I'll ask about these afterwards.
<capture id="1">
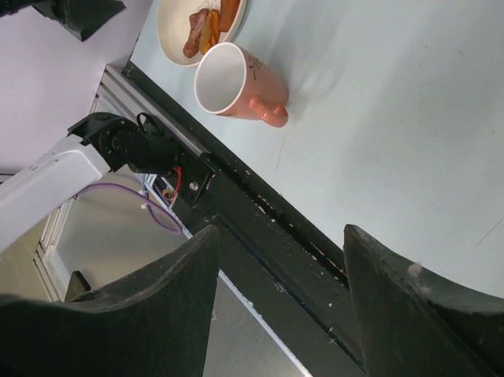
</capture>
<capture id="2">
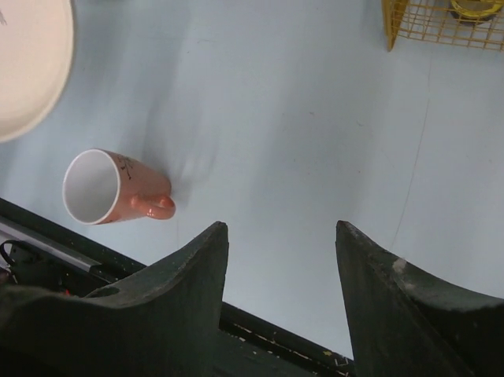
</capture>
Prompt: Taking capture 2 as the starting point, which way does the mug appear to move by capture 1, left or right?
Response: right

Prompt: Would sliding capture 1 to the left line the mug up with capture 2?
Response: yes

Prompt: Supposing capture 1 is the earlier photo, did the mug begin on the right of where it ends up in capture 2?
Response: yes

